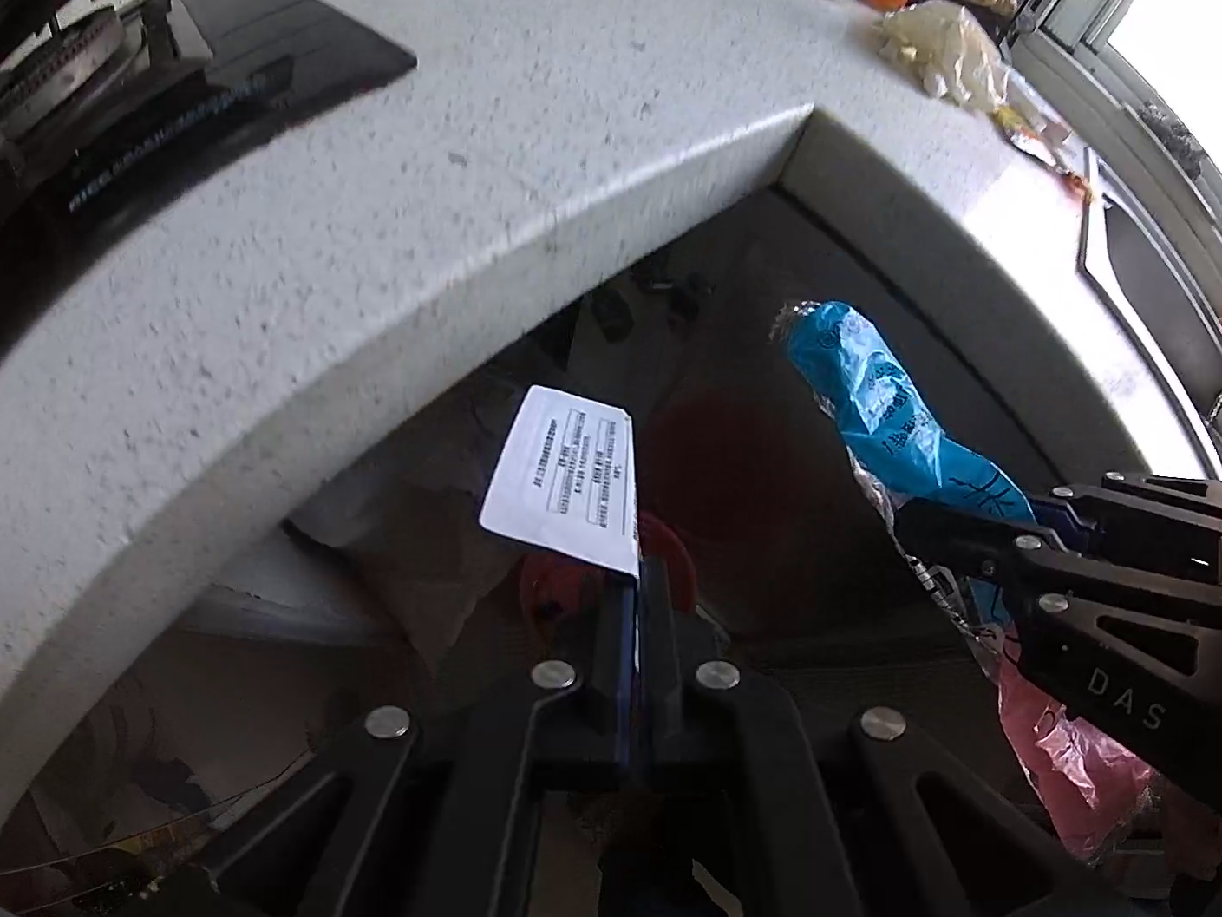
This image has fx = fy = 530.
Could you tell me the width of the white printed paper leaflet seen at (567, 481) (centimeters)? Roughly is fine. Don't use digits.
Three centimetres.

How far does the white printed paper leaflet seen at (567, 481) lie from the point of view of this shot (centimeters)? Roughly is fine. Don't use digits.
Twelve centimetres.

